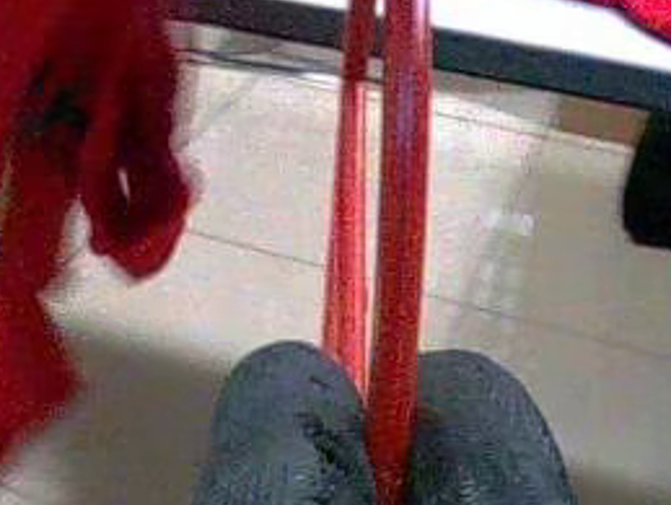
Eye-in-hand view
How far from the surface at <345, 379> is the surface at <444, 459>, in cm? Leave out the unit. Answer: 1.2
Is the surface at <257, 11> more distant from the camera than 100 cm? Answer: no
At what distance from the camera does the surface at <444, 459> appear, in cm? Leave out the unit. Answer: 7.4
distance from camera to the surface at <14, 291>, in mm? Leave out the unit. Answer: 353
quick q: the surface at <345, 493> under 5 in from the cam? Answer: yes
